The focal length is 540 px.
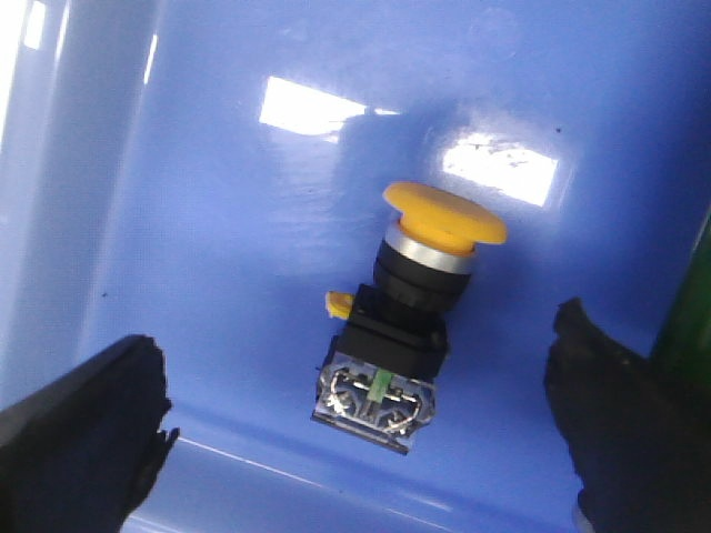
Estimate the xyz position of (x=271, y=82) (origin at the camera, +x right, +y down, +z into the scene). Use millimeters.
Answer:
(-28, -53, 180)

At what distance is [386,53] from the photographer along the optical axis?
176mm

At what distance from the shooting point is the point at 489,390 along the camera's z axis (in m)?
0.192

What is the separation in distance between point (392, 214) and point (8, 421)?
5.25 inches

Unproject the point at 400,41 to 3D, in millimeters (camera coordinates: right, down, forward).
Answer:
(14, -64, 175)

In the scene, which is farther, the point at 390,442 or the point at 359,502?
the point at 359,502

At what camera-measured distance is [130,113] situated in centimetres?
18.4

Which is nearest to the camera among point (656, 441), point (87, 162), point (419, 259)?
point (656, 441)

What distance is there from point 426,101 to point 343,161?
33mm

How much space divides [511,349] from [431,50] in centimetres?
10.3

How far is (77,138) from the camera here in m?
0.171

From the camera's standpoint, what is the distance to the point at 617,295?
181mm

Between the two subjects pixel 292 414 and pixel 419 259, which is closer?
pixel 419 259

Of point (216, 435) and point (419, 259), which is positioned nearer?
point (419, 259)

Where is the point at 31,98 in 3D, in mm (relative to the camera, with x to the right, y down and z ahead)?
(-94, -41, 158)

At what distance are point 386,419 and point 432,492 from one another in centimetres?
5.2

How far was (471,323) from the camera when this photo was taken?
0.189 metres

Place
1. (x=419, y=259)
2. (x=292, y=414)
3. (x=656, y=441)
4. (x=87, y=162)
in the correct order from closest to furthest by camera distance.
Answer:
(x=656, y=441) < (x=419, y=259) < (x=87, y=162) < (x=292, y=414)

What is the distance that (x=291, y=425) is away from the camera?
20.1 cm

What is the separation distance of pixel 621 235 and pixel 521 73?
61mm

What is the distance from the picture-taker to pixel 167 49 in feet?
0.594

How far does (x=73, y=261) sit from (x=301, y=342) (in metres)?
0.083

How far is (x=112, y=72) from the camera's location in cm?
17.4
